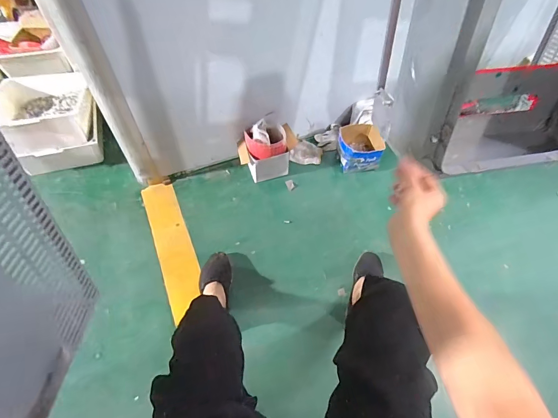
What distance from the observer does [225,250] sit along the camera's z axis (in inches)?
41.85

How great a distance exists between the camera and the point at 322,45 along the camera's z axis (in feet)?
3.448

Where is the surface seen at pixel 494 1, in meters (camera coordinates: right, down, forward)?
(0.259, -0.249, 0.384)

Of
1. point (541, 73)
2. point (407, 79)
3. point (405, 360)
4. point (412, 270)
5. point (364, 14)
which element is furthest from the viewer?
point (364, 14)

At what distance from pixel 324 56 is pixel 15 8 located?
54.67 inches

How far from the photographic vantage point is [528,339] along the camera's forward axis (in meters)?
1.150

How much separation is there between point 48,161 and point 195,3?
2.348ft

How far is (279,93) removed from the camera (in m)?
1.132

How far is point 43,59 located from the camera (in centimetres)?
146.2

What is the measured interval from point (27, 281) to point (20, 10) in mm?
1699

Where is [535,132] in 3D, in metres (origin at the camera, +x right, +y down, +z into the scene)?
(0.568, -0.170, 0.702)

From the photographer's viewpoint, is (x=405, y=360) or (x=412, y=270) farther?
(x=405, y=360)

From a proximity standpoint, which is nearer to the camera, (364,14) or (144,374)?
(144,374)

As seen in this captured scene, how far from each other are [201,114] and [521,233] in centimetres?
116.7

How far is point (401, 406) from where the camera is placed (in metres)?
0.431

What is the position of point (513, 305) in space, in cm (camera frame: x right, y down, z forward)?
(85.9, 35.2, 116.7)

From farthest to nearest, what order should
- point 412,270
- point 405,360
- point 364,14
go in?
point 364,14, point 405,360, point 412,270

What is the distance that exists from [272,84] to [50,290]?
0.879 m

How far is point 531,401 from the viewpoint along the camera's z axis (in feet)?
0.924

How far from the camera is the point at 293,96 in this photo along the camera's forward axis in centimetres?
117.1

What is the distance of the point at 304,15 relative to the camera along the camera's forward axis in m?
0.935

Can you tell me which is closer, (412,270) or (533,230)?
(412,270)

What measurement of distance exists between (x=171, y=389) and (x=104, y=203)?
841 mm
